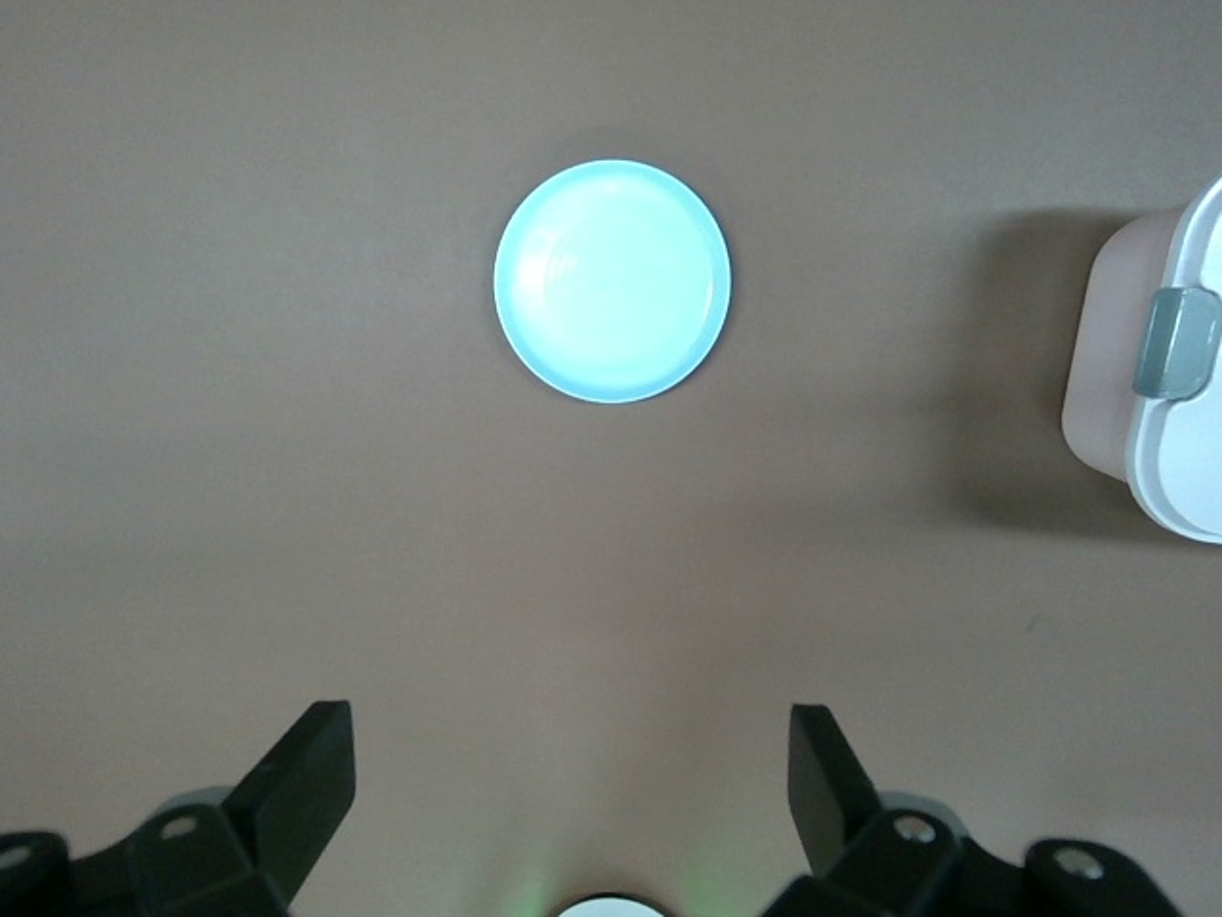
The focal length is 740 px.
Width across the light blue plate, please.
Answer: 18.4 centimeters
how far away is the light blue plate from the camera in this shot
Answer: 58.6 centimeters
